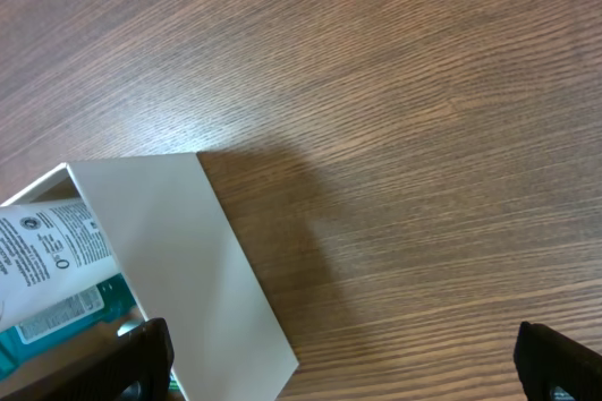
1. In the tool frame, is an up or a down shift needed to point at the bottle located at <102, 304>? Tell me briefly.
The gripper should go down.
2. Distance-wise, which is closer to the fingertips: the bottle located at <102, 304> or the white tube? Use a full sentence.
Of the white tube and the bottle located at <102, 304>, the fingertips are closer to the white tube.
